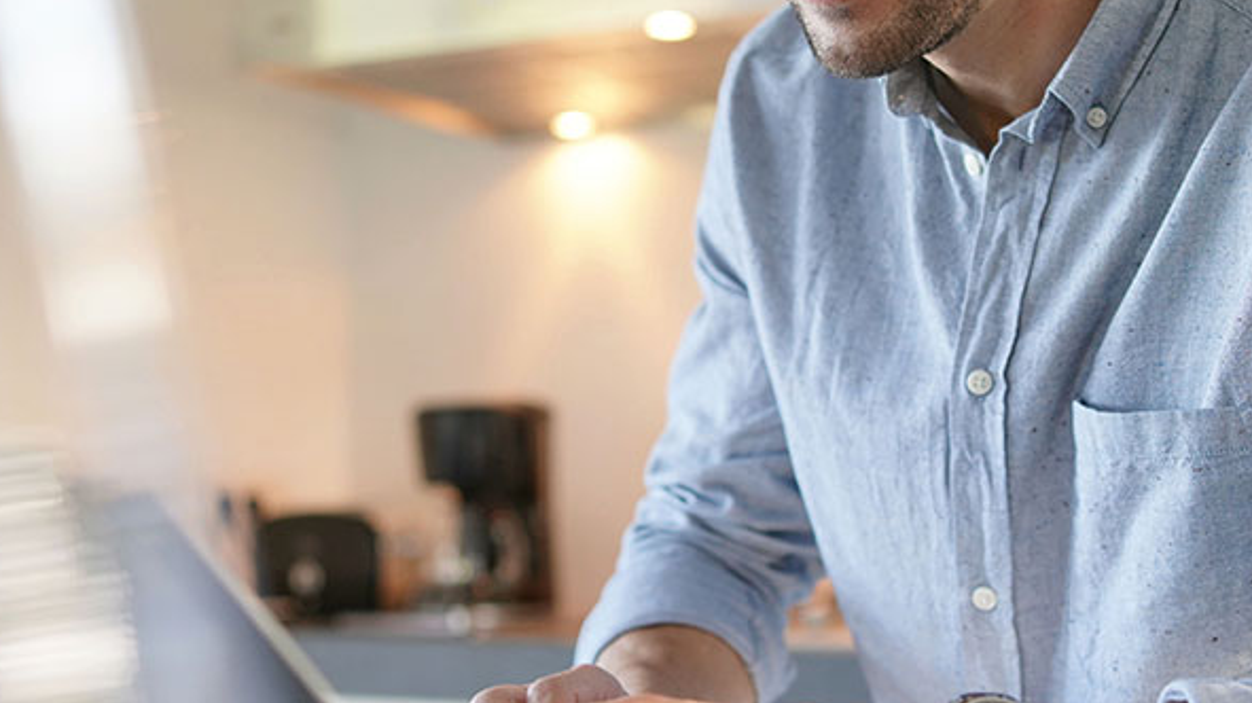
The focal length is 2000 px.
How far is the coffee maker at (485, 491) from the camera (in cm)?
317.0
